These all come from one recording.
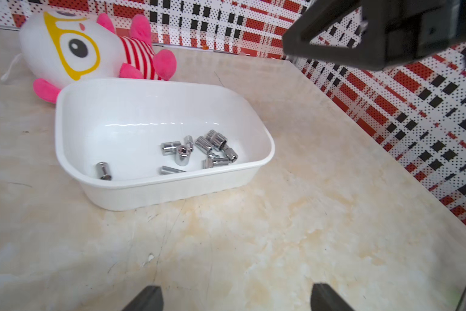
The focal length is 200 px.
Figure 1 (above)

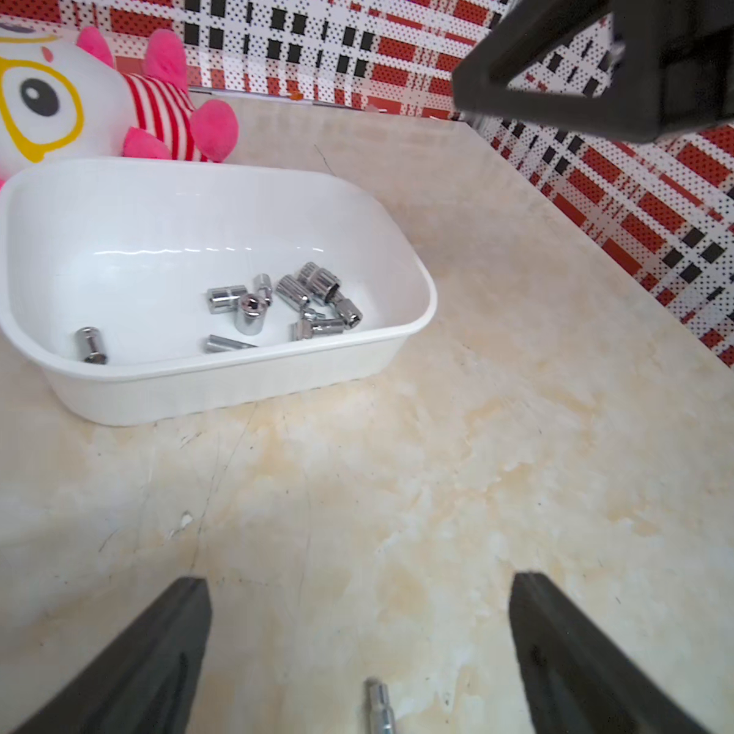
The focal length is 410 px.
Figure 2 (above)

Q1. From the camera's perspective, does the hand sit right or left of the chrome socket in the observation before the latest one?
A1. right

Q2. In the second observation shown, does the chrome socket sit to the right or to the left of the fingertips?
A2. left

